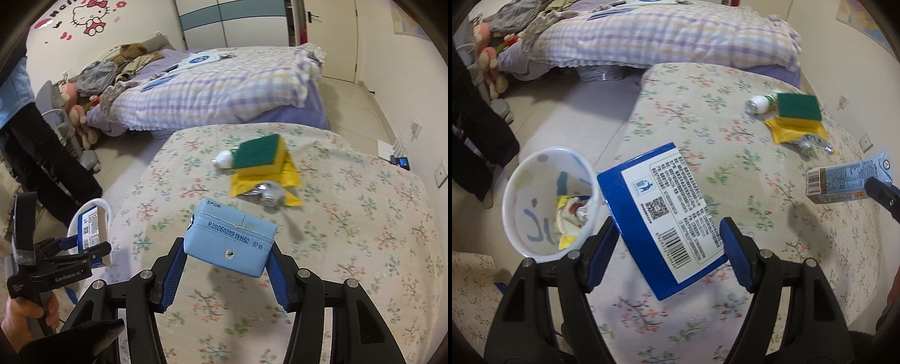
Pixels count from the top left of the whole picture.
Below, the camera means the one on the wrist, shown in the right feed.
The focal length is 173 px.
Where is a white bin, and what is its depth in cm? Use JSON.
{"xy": [550, 202], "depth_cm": 31.8}
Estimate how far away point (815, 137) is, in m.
0.213
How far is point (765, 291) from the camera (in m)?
0.049
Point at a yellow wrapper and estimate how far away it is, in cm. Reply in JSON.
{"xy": [796, 132], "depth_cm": 23.1}
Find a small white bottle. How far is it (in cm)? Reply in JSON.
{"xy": [759, 104], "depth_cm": 25.6}
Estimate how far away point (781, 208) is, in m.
0.202
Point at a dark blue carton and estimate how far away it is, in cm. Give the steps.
Position in the image: (660, 217)
Endpoints: (623, 240), (705, 202)
Span in the image = sqrt((705 - 623)**2 + (240 - 202)**2) = 90 px
Real span ~ 5.6 cm
Distance from the camera = focal length * real span / span in the image = 173 * 5.6 / 90 = 10.8 cm
